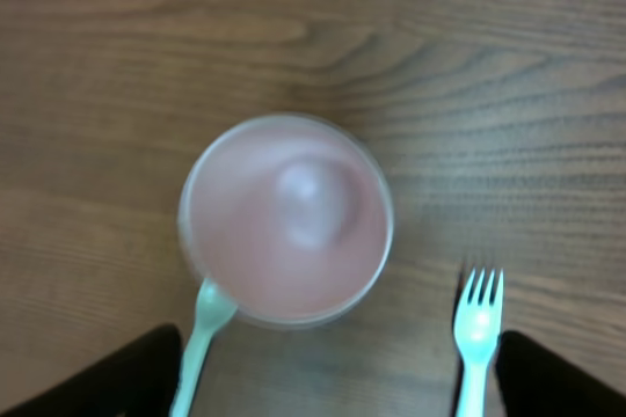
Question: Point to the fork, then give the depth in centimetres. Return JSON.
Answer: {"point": [478, 336], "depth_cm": 21.0}

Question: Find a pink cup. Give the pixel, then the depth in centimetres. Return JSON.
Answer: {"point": [285, 220], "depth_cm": 20.6}

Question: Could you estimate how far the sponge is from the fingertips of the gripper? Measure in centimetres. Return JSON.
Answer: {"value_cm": null}

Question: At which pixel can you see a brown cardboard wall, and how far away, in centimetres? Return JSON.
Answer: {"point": null, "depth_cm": null}

